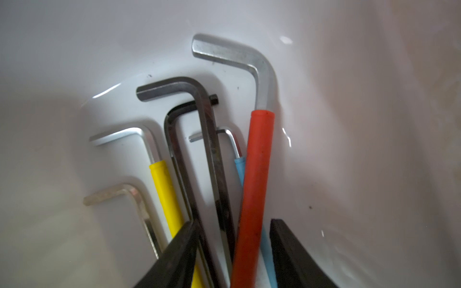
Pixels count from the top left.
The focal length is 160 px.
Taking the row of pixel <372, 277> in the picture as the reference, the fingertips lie above it.
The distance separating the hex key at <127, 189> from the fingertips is 0.07 m.
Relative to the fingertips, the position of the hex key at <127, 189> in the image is higher.
